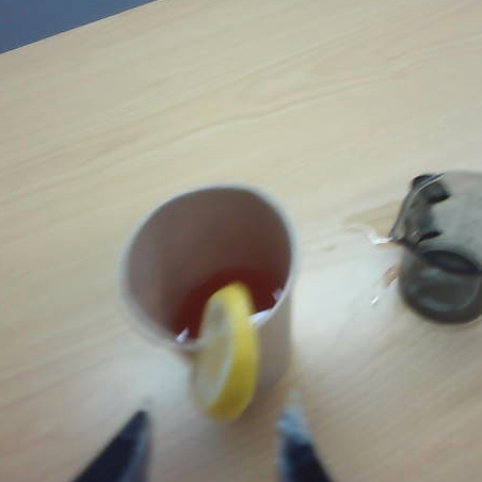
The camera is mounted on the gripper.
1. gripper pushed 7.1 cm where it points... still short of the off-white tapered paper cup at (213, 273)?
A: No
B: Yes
B
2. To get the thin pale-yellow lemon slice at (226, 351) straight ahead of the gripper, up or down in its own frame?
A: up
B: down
B
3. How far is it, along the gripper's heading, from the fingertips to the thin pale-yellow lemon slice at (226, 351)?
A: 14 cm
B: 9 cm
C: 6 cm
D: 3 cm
C
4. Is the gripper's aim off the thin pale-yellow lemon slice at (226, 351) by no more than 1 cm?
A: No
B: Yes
A
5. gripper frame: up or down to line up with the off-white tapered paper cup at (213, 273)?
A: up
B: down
B
